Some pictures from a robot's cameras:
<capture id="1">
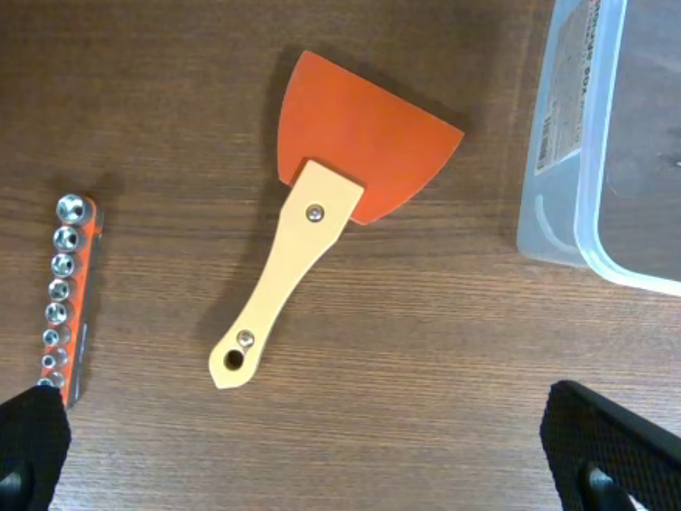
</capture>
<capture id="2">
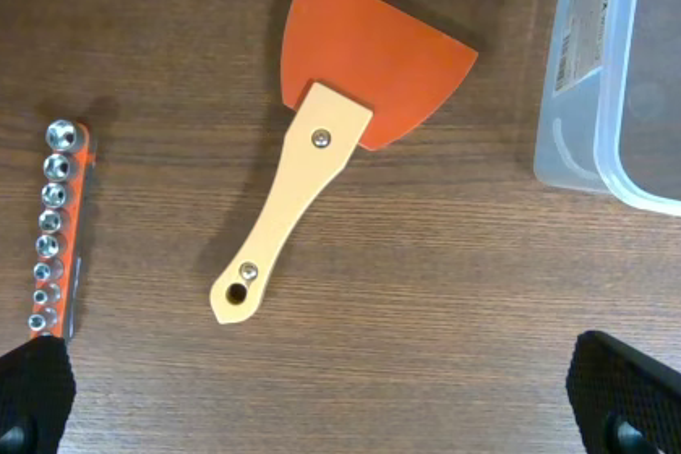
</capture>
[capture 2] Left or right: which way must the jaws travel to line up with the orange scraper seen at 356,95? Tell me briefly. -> My answer: right.
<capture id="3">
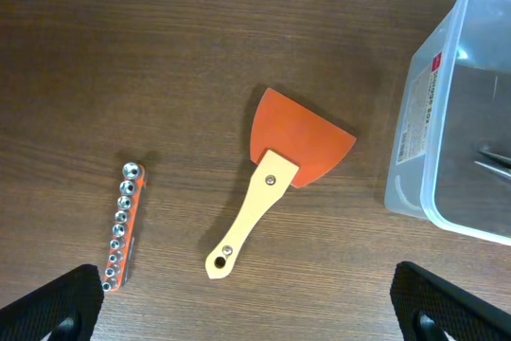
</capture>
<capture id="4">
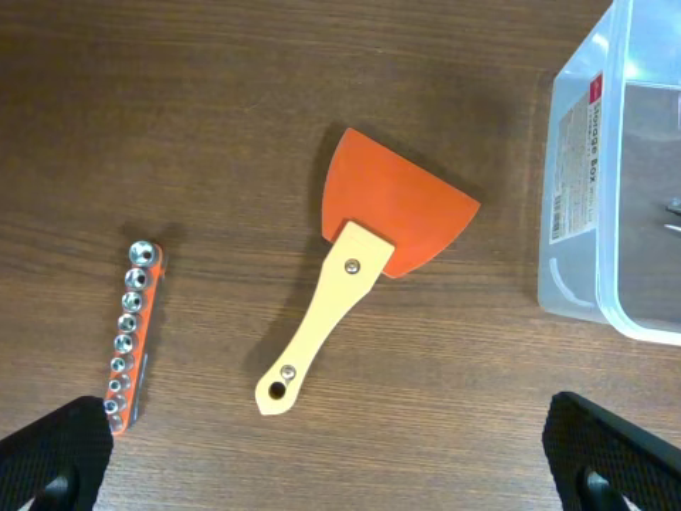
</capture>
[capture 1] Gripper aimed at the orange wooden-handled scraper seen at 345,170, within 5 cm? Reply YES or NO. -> YES
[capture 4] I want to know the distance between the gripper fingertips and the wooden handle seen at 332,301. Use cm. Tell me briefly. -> 18.8 cm from the fingertips.
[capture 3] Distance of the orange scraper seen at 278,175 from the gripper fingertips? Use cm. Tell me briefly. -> My estimate: 19.5 cm.
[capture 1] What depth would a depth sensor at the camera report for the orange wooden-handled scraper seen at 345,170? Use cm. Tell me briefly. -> Around 27.1 cm.
